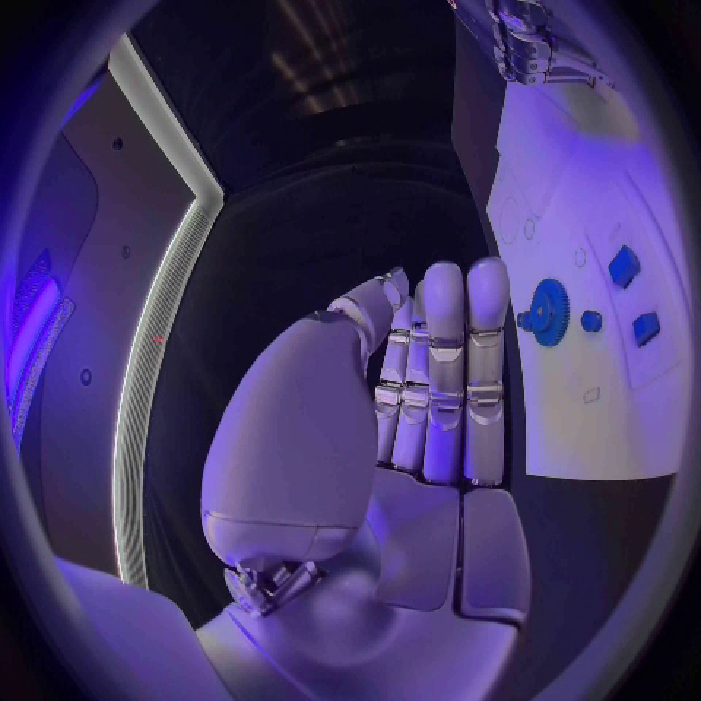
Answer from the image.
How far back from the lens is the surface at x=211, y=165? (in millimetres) 1210 mm from the camera.
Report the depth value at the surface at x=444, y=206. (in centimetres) 59.7 cm, roughly.
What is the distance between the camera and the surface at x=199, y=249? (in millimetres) I'd estimate 1207 mm.
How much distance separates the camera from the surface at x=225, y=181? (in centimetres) It's roughly 131.1 cm from the lens.
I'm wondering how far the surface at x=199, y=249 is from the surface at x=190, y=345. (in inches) Best guess: 31.8 in.
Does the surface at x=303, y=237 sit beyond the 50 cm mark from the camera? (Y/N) Y
